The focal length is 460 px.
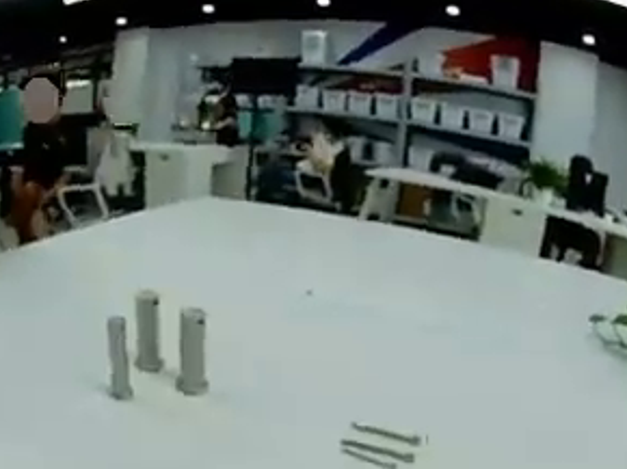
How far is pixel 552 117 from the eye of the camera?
4.790m

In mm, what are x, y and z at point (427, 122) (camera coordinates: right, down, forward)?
(1327, -1325, 5113)

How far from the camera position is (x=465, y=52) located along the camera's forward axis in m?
5.130

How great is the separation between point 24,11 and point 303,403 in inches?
78.31

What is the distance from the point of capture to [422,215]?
4.837 metres

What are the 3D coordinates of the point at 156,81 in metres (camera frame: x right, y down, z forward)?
(-2.067, -2.195, 5.836)

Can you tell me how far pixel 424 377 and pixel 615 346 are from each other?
0.357 metres

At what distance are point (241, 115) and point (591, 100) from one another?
13.489 feet

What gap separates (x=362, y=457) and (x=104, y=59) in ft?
22.060

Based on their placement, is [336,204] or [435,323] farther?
[336,204]

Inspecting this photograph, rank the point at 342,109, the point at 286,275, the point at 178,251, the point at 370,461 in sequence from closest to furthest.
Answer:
the point at 370,461, the point at 286,275, the point at 178,251, the point at 342,109

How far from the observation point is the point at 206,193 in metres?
3.806

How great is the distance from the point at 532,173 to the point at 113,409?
3.462 metres

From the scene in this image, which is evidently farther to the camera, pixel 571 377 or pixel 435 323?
pixel 435 323

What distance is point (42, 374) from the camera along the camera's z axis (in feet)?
1.020

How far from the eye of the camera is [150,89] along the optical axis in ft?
19.232

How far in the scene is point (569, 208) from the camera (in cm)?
325.2

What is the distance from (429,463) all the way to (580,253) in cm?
405.2

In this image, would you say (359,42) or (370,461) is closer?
(370,461)

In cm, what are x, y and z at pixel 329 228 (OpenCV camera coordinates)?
(3.6, -1.5, 100.3)

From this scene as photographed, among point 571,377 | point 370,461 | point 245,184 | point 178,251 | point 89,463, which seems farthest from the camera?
point 245,184

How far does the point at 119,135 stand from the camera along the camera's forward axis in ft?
12.027

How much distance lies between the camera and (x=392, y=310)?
1.823 ft
